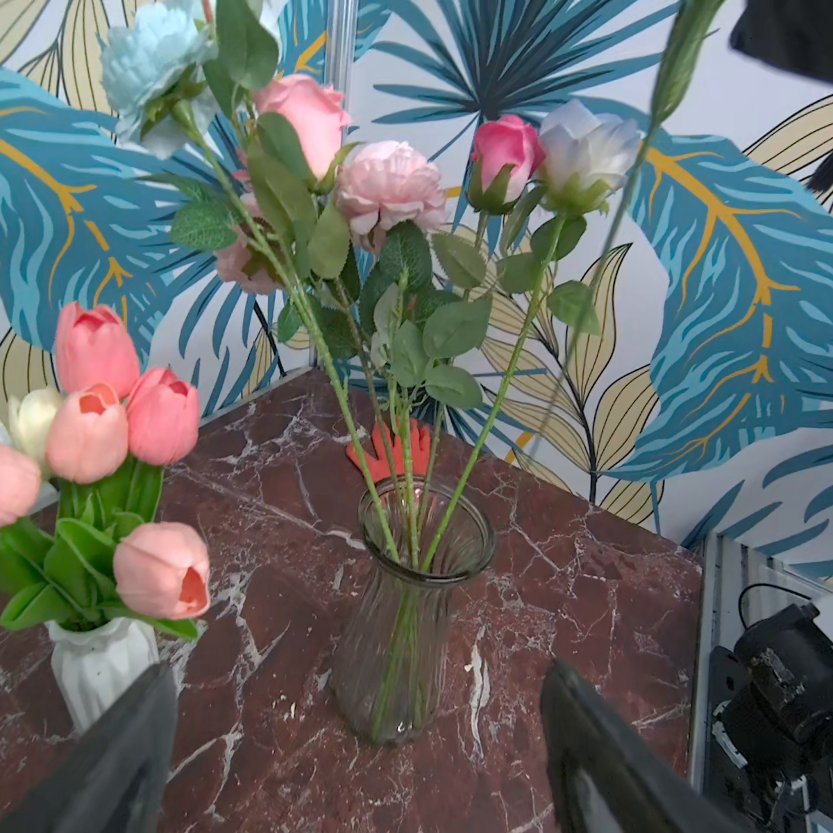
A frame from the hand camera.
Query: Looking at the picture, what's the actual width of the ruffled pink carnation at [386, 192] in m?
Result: 0.066
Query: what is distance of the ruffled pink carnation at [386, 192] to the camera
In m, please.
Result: 0.289
